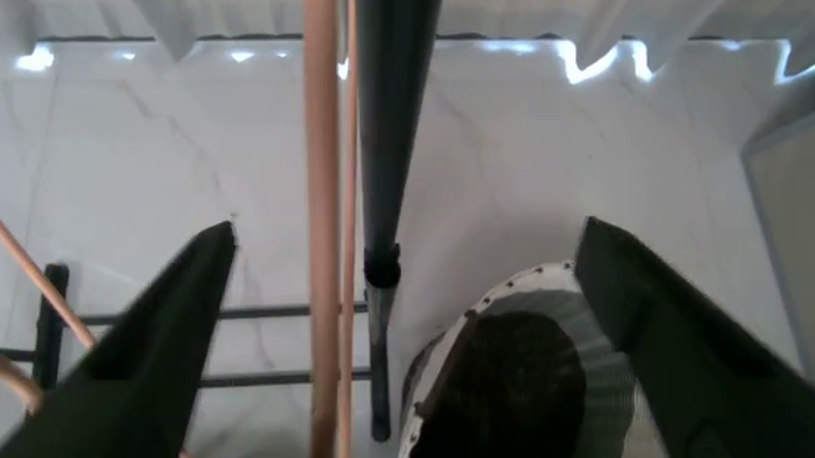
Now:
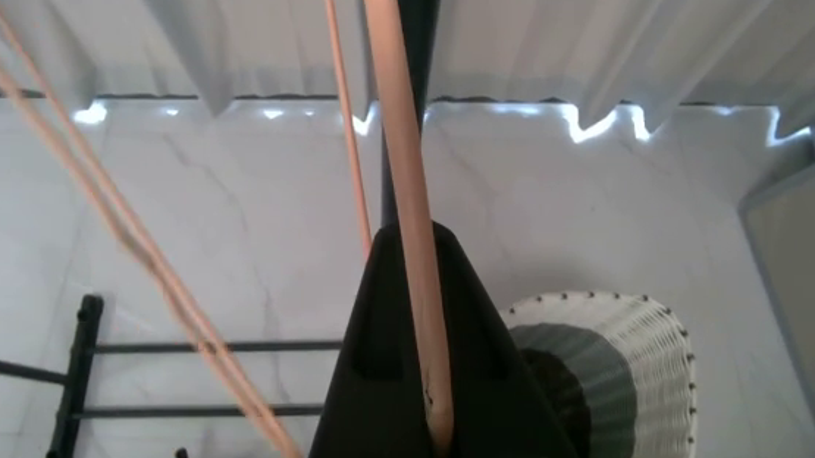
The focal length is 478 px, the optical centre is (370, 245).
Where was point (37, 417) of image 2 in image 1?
[8, 394]
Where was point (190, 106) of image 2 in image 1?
[147, 49]
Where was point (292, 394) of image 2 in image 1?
[277, 361]
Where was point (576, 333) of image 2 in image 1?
[574, 298]
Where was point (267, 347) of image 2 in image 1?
[248, 313]
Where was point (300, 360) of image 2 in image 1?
[283, 326]
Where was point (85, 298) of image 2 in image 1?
[48, 268]
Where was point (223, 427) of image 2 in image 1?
[208, 399]
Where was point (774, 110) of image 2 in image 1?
[785, 44]
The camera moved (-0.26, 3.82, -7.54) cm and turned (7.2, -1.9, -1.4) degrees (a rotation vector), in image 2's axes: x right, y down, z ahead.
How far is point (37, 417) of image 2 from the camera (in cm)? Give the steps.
Match in image 1: (8, 394)
Lens distortion: small
Without the rotation = (8, 394) rotated by (-7.2, 1.9, 1.4) degrees = (12, 449)
Disparity in y = 449 - 417 = 32 px
Pixels from centre = 449 - 245 = 204 px
Depth = (focal length · move down - pixels from centre · move ahead) / disparity = (478 · 3.82 - 204 · (-7.54)) / 32 = (1825.96 - (-1538.16)) / 32 = 3364.12 / 32 = 105.1 cm
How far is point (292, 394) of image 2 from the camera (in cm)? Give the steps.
Match in image 1: (277, 361)
Lens distortion: small
Without the rotation = (277, 361) rotated by (-7.2, 1.9, 1.4) degrees = (286, 424)
Disparity in y = 424 - 394 = 30 px
Pixels from centre = 424 - 245 = 179 px
Depth = (focal length · move down - pixels from centre · move ahead) / disparity = (478 · 3.82 - 179 · (-7.54)) / 30 = (1825.96 - (-1349.66)) / 30 = 3175.62 / 30 = 105.9 cm
